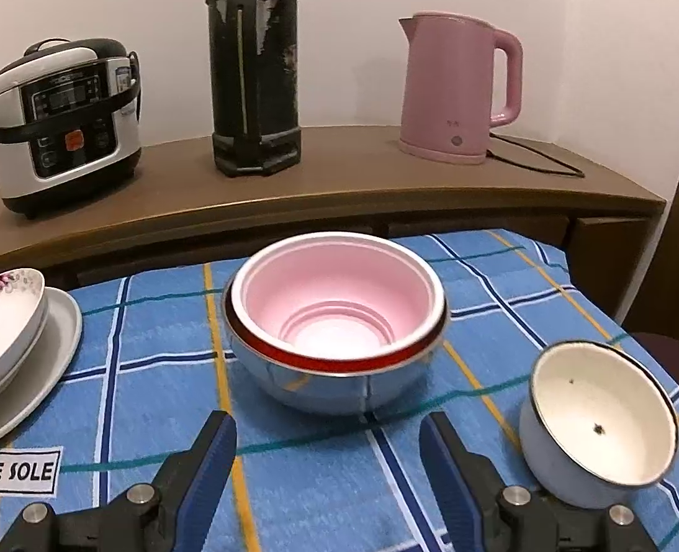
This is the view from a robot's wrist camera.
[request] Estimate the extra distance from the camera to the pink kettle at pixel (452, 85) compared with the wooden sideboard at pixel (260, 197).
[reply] 11.2 centimetres behind.
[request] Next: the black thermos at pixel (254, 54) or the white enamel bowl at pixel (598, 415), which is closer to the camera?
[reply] The white enamel bowl is in front.
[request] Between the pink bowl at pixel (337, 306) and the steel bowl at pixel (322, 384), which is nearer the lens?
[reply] The steel bowl, by the look of it.
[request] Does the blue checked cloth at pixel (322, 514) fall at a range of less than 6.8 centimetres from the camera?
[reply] No.
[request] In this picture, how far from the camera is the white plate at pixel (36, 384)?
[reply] 19.9 centimetres.
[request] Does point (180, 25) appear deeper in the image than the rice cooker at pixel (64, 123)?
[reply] Yes.
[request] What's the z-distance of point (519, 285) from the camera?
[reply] Close to 33.7 centimetres.
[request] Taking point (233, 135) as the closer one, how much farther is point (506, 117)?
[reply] Roughly 13.5 centimetres.
